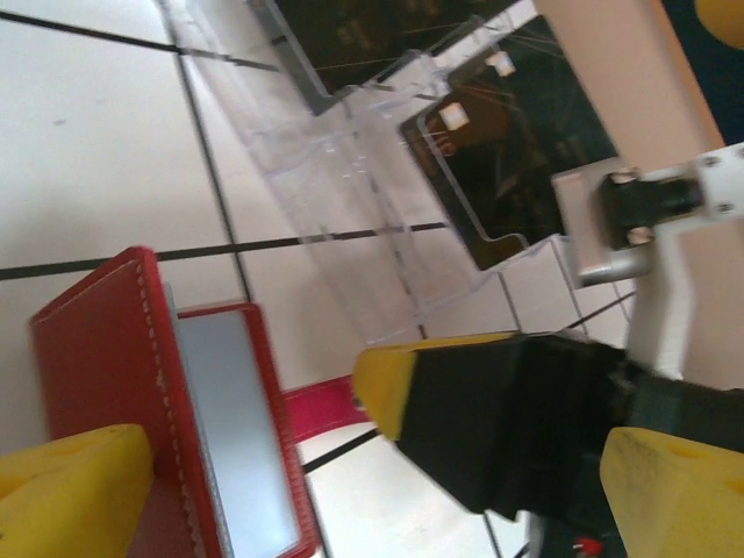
Operator: Looking at the wrist camera feed, what's the up/down separation between the black VIP credit card at x=517, y=122 and the gripper's pointing line in inches? Answer in JSON. Count down as positive.
Robot: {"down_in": -1.7}
Operator: how far forward along the approach axis is the black VIP credit card at x=517, y=122 relative to the finger tips
In inches, please. Answer in JSON.
Robot: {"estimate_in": 6.5}
Operator: left or right to line up w/ the black VIP credit card at x=517, y=122? Answer in JSON.
Robot: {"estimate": "right"}
